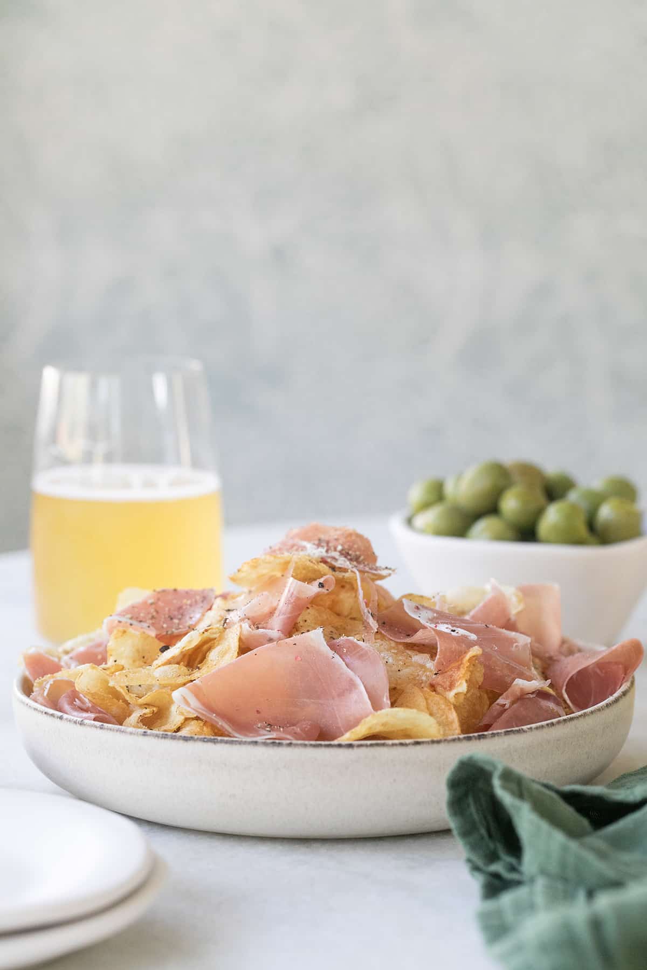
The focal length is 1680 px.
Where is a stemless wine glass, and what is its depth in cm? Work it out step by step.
Pixel: (120, 489)
Endpoints: (91, 629), (149, 357)
Size in the image = √((149 - 91)² + (629 - 357)²) = 278 px
Actual size ≈ 13.4 cm
Depth = focal length × actual size / size in the image = 1680 × 13.4 / 278 = 81.0 cm
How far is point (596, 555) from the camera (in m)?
0.796
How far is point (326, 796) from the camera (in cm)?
53.7
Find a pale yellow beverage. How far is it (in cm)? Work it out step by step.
Pixel: (118, 538)
Endpoints: (35, 573), (219, 498)
Size in the image = √((219 - 35)² + (573 - 498)²) = 199 px
Actual size ≈ 9.6 cm
Depth = focal length × actual size / size in the image = 1680 × 9.6 / 199 = 81.0 cm
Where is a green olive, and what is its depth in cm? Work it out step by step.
Pixel: (441, 520)
Endpoints: (411, 520), (470, 520)
Size in the image = 470 - 411 = 59 px
Actual size ≈ 3.0 cm
Depth = focal length × actual size / size in the image = 1680 × 3.0 / 59 = 85.4 cm
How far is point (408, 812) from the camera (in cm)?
54.2
